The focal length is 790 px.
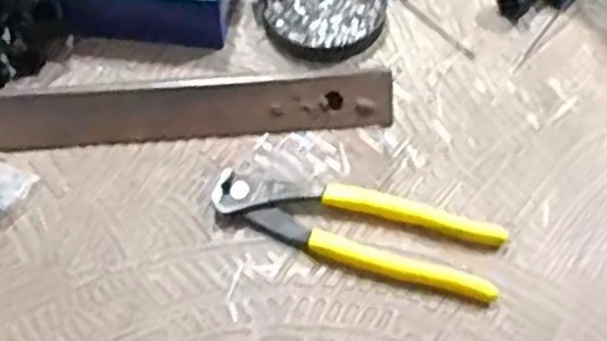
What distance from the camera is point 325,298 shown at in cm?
44.4

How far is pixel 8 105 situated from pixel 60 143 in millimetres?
41

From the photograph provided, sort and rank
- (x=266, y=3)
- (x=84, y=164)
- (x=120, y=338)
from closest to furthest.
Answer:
(x=120, y=338) → (x=84, y=164) → (x=266, y=3)

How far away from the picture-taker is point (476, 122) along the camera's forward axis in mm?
512

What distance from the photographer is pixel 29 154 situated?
493mm

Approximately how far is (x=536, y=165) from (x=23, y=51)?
0.341m

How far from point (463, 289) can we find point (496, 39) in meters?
0.196

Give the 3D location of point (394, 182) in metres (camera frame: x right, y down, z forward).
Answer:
(0.056, 0.007, 0.486)

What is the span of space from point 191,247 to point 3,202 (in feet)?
0.379

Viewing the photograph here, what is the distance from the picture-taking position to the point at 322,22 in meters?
0.545

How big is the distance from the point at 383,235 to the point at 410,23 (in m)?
0.168

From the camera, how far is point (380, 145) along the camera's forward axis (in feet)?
1.633

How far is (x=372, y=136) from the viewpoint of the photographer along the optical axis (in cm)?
50.0

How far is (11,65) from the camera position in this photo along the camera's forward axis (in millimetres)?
519

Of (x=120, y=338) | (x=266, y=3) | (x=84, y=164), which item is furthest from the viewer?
(x=266, y=3)

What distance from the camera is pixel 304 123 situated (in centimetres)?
50.2

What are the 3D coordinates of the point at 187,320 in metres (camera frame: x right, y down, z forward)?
(-0.064, 0.083, 0.437)

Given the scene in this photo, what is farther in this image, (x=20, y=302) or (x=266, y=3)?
(x=266, y=3)

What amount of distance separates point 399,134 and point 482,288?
0.116 m

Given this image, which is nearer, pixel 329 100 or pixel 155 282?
pixel 155 282

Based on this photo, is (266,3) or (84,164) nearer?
(84,164)

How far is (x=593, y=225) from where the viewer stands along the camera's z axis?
47.0 cm

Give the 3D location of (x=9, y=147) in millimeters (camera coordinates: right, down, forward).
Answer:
(-186, -14, 493)
